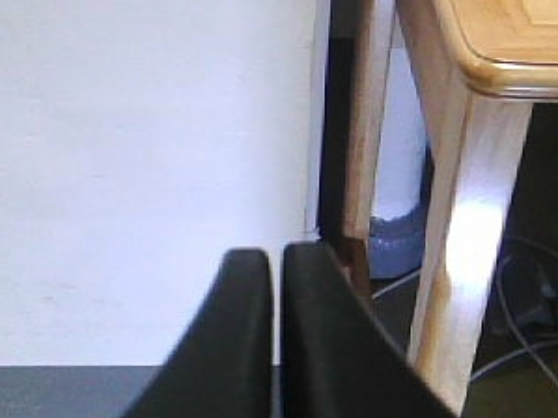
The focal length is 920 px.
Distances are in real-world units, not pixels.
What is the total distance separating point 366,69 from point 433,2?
50.9 cm

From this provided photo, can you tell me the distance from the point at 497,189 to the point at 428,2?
0.127m

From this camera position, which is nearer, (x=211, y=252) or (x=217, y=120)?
(x=217, y=120)

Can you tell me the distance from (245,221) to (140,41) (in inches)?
9.39

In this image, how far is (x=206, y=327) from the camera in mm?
97

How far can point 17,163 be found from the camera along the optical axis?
908 millimetres

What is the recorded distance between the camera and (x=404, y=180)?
129.9cm

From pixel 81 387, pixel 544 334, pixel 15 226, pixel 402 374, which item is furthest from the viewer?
pixel 544 334

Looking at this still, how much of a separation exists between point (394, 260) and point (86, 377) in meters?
0.473

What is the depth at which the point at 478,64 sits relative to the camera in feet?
1.630

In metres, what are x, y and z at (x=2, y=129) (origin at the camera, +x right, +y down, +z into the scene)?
(-0.263, -0.075, 0.880)

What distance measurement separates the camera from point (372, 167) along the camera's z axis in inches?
47.49

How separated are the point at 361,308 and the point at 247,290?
13 millimetres

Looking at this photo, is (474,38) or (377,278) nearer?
(474,38)

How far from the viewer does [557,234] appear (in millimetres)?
1491

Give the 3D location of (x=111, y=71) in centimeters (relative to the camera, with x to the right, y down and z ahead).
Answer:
(-15.4, -12.5, 83.8)

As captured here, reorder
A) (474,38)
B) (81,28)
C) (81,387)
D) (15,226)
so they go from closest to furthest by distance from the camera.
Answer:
(474,38)
(81,28)
(15,226)
(81,387)

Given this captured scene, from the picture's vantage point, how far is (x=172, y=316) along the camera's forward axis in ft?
3.495

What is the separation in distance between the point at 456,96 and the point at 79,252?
0.562m

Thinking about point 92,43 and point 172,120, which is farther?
point 172,120

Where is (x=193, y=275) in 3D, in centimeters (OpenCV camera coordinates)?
(-9.3, 7.1, 102.0)

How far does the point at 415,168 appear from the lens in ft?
4.230

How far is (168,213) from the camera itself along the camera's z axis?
3.141 feet
